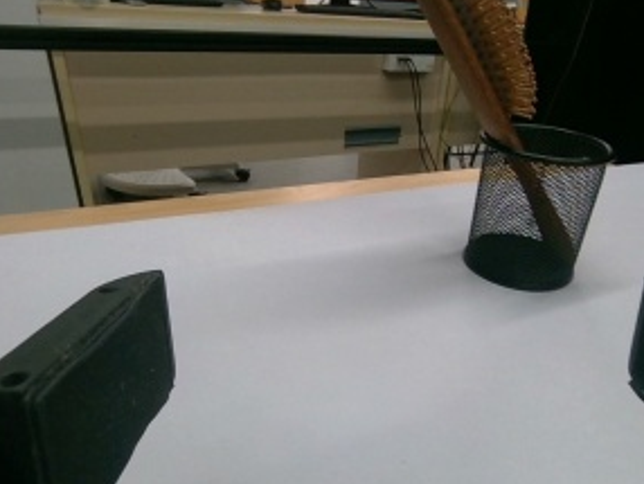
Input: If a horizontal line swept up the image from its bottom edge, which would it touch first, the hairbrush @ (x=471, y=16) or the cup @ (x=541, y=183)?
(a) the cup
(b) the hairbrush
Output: a
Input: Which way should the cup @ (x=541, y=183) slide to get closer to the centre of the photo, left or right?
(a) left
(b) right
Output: a
